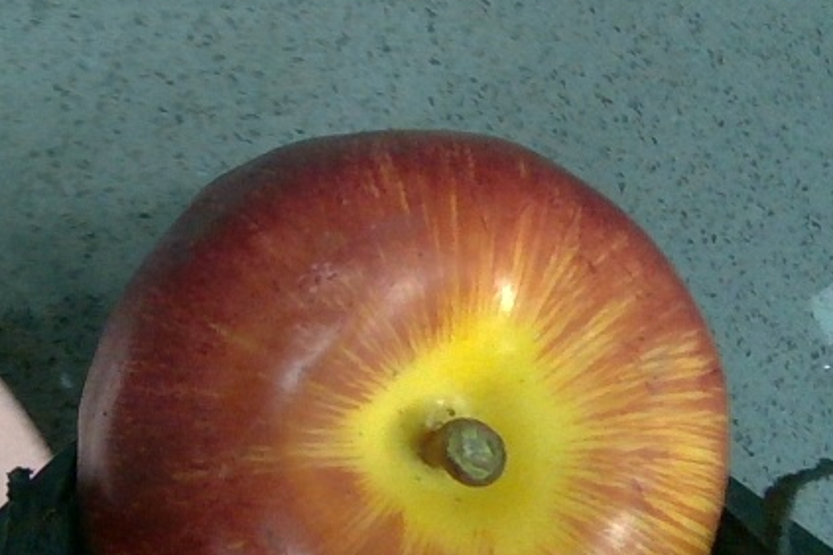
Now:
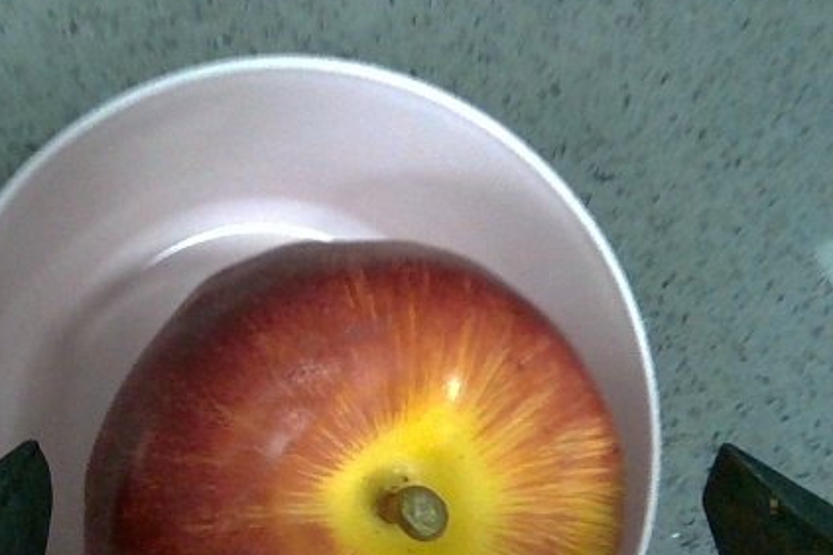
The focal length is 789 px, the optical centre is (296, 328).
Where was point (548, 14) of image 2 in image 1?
[558, 114]
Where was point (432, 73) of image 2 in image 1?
hidden
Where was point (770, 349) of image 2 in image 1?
[740, 396]
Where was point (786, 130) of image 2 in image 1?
[755, 213]
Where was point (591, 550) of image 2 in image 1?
moved
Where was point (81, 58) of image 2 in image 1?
[183, 144]
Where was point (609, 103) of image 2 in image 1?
[607, 188]
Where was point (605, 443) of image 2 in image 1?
moved
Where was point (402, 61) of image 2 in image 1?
hidden
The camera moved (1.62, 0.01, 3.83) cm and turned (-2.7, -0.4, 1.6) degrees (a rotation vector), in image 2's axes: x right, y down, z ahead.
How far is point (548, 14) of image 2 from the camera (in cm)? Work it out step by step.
Match in image 1: (558, 114)
Lens distortion: small
With the camera's turn undone = (558, 114) rotated by (2.7, 0.4, -1.6) degrees = (561, 66)
Shift in y = 66 - 14 = 52 px
Pixels from centre = 66 - 328 = -262 px
Depth = (focal length * move down - pixels from centre * move ahead) / shift = (789 * 0.01 - (-262) * 3.83) / 52 = (7.89 - (-1003.46)) / 52 = 1011.35 / 52 = 19.4 cm
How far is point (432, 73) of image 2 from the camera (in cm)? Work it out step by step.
Match in image 1: hidden, so can't triangulate
Depth by eye: about 18.7 cm
